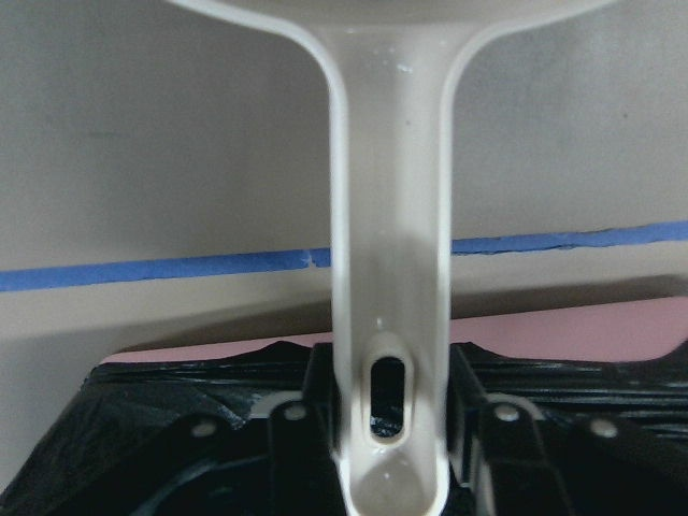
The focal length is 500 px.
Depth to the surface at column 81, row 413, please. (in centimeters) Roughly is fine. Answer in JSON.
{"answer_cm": 15}
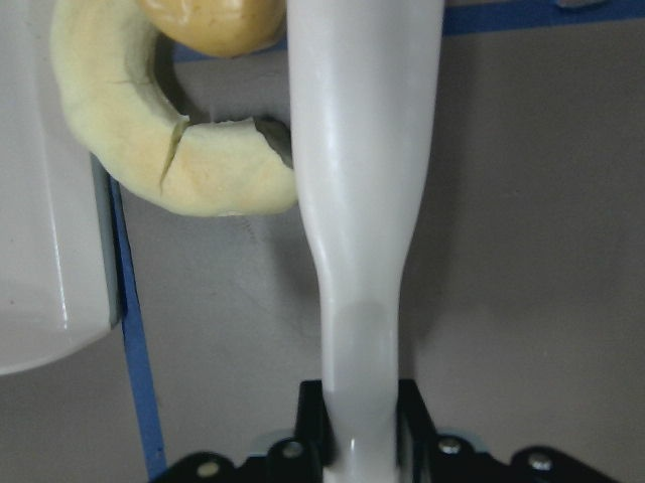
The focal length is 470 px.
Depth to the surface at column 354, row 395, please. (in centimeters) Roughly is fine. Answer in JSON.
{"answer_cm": 14}
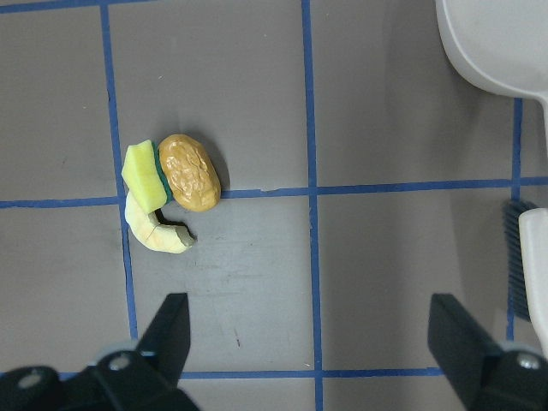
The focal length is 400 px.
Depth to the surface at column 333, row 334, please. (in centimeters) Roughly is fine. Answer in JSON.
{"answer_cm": 49}
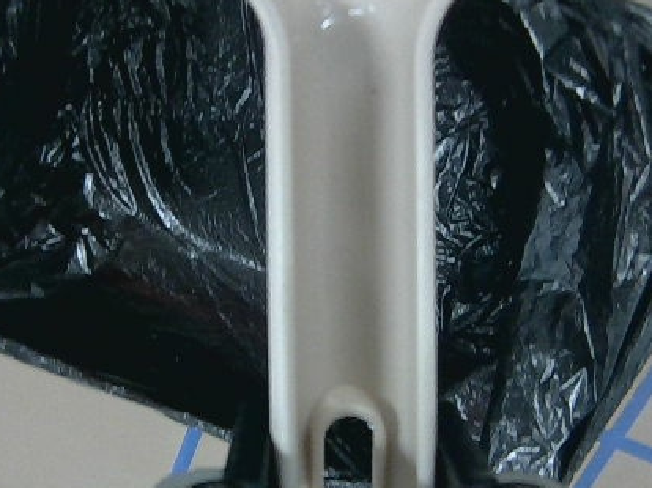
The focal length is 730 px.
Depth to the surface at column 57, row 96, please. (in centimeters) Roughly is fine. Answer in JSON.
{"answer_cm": 35}
